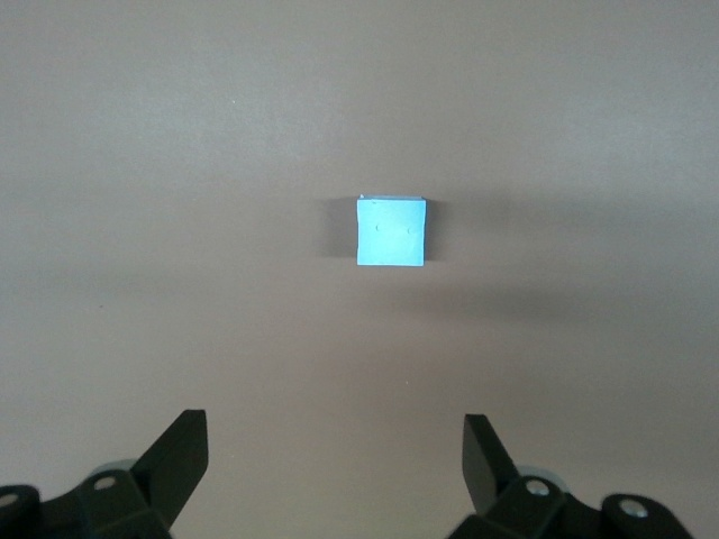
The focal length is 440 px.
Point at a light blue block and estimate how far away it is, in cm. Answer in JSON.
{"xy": [390, 221], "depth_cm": 39.0}
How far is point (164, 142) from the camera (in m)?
0.437
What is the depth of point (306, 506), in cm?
53.8
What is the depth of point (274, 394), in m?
0.501
